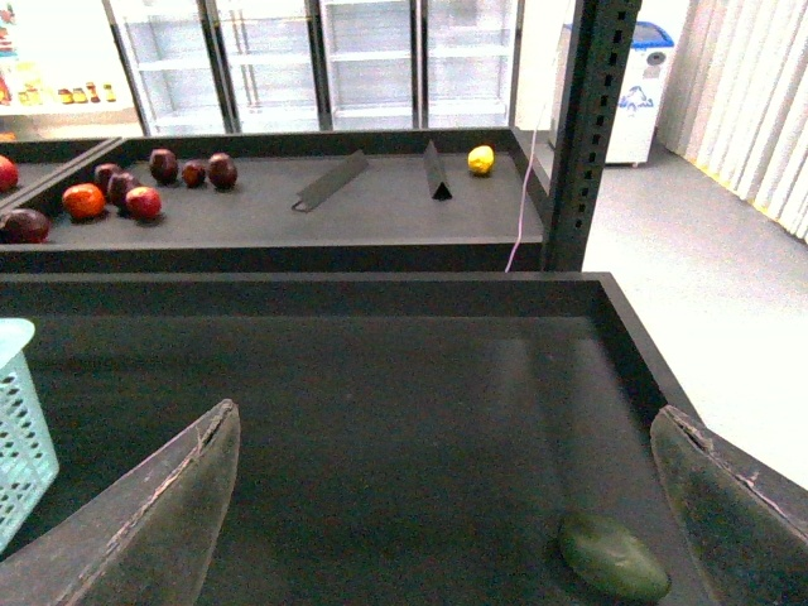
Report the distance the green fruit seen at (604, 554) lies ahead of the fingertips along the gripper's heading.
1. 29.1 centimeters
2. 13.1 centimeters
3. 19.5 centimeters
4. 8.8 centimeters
3
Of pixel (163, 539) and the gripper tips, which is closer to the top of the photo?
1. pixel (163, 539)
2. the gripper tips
2
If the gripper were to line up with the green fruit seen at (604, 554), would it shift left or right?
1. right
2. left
1
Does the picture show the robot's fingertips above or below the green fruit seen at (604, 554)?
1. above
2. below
1
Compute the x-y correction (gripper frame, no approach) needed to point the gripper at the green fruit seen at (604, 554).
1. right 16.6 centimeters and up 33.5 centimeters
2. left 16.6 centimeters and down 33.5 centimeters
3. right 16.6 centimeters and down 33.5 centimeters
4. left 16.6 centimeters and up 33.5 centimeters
3
